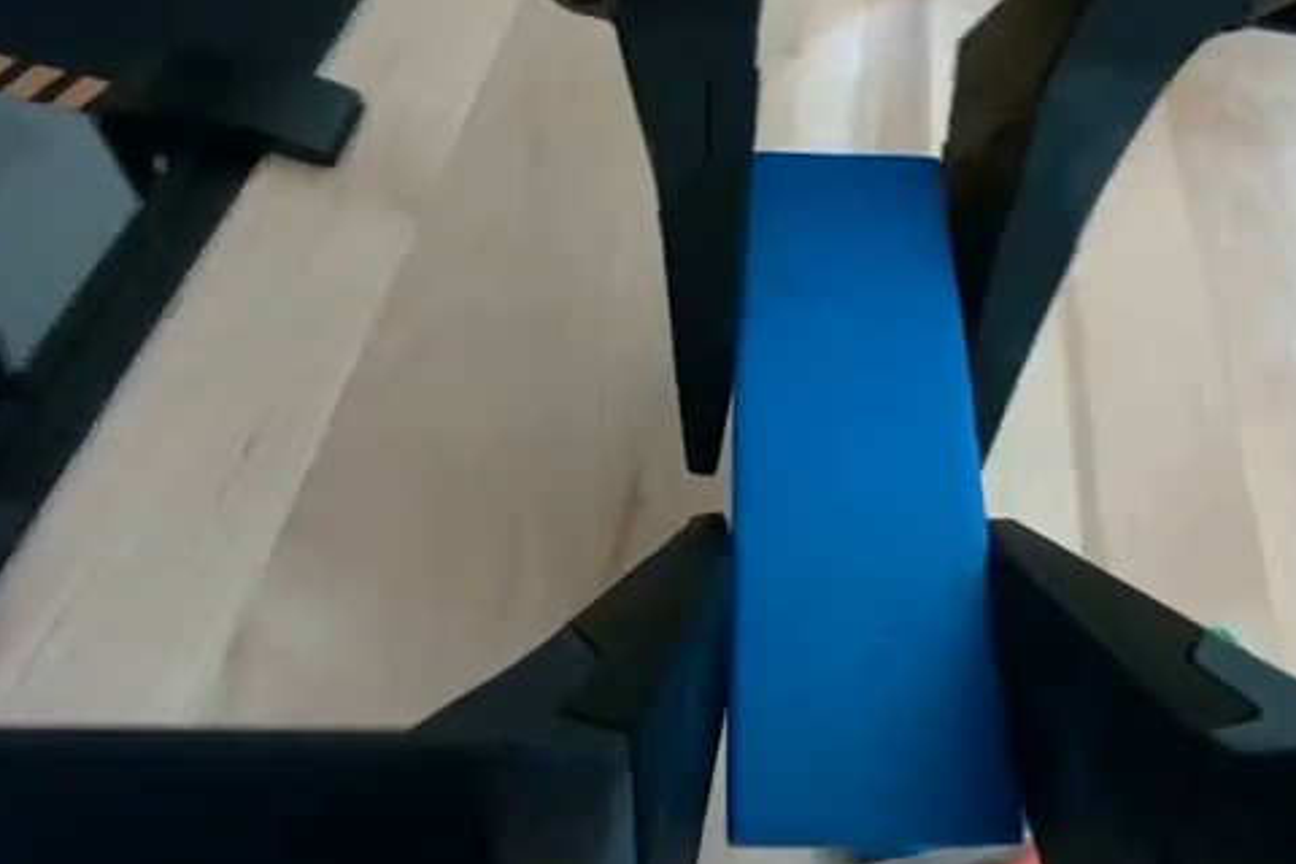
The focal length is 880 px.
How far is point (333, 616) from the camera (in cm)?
17.3
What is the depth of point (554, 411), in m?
0.207
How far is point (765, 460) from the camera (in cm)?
10.4
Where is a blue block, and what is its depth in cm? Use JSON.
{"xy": [870, 770], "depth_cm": 8.8}
